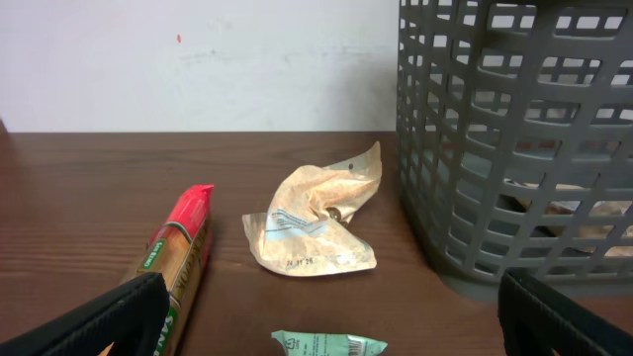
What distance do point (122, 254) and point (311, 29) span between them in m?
0.43

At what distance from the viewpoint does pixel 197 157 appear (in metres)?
0.54

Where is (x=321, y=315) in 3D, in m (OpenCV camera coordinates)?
(0.003, 0.120, 0.280)

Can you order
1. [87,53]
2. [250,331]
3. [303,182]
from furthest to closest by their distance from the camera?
[87,53] > [303,182] > [250,331]

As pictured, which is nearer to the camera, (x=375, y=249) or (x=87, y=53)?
(x=375, y=249)

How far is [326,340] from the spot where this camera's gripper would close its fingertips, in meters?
0.15

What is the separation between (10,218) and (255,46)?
0.42 meters

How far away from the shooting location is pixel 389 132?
62.8 cm

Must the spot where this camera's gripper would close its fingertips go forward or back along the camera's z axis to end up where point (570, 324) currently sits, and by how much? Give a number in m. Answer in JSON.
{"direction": "back", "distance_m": 0.037}

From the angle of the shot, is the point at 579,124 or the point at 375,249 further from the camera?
the point at 375,249

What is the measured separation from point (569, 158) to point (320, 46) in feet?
1.46

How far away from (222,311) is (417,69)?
283mm

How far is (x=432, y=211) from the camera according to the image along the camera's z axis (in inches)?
11.82

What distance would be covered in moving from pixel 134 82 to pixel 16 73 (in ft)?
0.68

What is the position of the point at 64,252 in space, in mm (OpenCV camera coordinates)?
(-274, 80, 343)

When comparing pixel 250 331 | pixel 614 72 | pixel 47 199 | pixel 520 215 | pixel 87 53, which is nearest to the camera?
pixel 614 72

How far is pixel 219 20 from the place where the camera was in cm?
52.8

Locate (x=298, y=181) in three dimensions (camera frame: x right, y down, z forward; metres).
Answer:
(-0.023, 0.003, 0.373)

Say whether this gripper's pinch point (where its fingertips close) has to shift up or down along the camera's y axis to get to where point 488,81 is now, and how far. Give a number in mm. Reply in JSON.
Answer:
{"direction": "up", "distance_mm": 91}

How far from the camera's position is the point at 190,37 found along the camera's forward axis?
54.1 centimetres

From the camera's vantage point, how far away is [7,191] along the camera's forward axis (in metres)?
0.45

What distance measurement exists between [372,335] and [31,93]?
28.29 inches

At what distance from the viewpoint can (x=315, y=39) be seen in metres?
0.54

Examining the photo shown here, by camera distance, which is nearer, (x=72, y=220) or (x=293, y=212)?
(x=293, y=212)

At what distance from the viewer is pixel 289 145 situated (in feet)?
1.89

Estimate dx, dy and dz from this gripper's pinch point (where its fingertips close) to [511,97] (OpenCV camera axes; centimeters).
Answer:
(11.1, -8.0, 8.5)

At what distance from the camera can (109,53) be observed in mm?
553
